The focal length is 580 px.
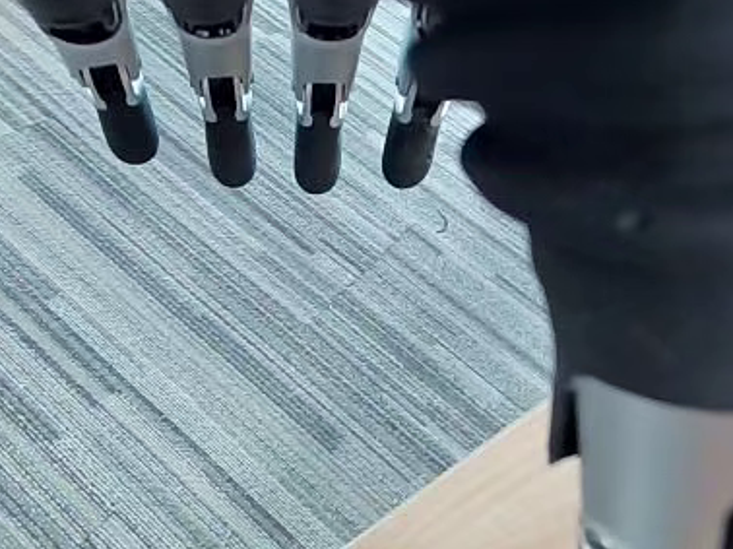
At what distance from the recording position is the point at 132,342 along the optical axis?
0.64 meters

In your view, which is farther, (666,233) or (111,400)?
(111,400)

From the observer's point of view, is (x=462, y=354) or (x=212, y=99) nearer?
(x=212, y=99)

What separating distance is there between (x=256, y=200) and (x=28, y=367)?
0.41 meters

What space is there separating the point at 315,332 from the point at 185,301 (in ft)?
0.56

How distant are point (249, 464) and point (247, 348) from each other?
0.478 ft

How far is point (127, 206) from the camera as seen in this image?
2.494ft

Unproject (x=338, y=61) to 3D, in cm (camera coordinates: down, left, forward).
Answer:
(-5.2, 0.7, 14.6)

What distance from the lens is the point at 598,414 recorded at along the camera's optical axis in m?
0.06

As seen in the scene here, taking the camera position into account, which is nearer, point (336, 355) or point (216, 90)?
point (216, 90)

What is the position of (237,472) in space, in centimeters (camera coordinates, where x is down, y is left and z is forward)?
(20.7, 13.5, 59.8)

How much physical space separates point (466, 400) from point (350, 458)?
0.20 metres

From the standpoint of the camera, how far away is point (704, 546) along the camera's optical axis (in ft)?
0.22

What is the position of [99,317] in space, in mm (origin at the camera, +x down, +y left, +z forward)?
(49, 306, 643)

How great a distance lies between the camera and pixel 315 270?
828 mm

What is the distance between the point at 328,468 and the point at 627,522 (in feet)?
2.01

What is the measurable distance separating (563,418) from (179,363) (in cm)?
62.9

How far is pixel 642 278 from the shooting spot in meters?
0.05

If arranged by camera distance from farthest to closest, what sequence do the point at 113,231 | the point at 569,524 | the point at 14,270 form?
1. the point at 113,231
2. the point at 14,270
3. the point at 569,524

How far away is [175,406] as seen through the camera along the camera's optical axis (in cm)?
61.4

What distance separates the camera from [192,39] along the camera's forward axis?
13.0 centimetres

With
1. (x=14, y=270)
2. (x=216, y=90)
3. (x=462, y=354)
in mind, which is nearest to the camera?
(x=216, y=90)

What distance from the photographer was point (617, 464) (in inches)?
2.57
